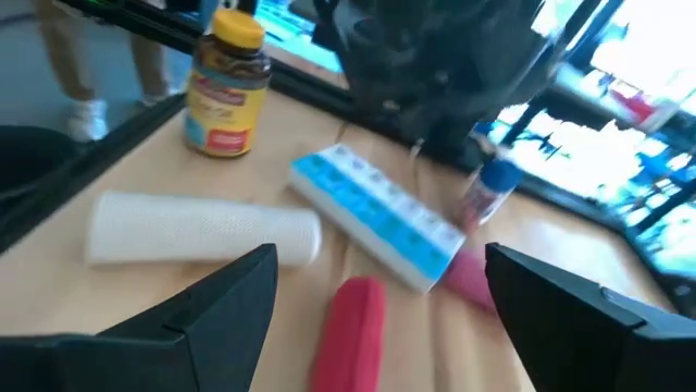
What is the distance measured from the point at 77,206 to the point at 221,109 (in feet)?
0.47

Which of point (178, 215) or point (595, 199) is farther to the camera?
point (595, 199)

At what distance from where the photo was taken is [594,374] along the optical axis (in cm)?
6.5

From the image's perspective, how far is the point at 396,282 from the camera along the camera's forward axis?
344mm

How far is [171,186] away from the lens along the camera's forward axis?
0.32 metres

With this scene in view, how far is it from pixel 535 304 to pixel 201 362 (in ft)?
0.24

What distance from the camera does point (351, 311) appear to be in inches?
10.02

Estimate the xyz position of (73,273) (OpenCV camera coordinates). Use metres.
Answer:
(-0.189, 0.052, 0.233)

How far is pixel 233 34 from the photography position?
0.31 meters

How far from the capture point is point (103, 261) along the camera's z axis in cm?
24.1

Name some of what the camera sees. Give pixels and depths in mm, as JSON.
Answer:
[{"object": "red tube", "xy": [347, 333], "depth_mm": 240}]

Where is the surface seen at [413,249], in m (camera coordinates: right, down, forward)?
(0.056, 0.051, 0.332)

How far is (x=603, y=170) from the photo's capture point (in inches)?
133.27

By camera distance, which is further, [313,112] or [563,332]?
[313,112]

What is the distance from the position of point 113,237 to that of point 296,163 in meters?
0.18

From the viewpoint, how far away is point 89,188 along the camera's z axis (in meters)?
0.29

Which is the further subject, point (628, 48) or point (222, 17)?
point (628, 48)

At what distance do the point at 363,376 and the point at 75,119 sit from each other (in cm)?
174.8
